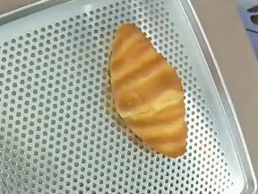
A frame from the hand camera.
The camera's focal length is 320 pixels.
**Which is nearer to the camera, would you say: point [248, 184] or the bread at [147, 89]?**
The bread at [147, 89] is in front.

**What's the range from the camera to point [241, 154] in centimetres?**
39.8 cm.

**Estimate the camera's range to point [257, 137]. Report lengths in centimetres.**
41.9 cm.

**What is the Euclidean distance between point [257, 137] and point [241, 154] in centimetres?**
I'd say 4.2 cm.

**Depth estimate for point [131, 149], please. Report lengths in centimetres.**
34.5 cm.

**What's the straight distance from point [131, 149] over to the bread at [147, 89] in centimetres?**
approx 7.4 cm

